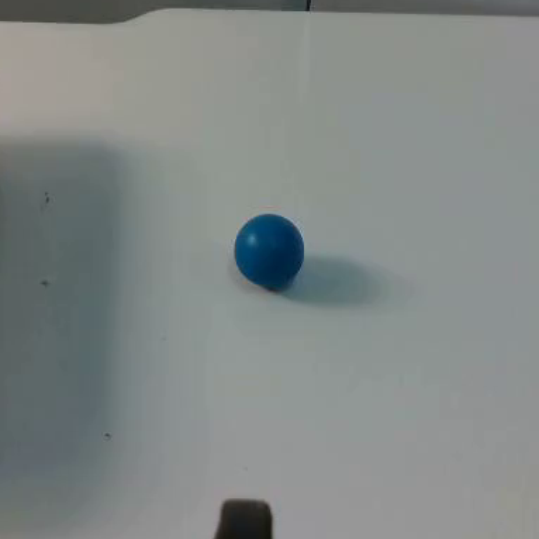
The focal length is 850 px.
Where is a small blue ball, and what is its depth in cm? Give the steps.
Location: (269, 251)
Endpoints: (236, 234), (302, 267)
Size in pixels = √((302 - 236)² + (267 - 234)²) = 74 px
Physical size ≈ 4.4 cm
Depth = focal length × physical size / size in pixels = 850 × 4.4 / 74 = 50.5 cm
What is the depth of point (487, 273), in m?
0.55
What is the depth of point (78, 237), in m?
0.56
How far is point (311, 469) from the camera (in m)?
0.45
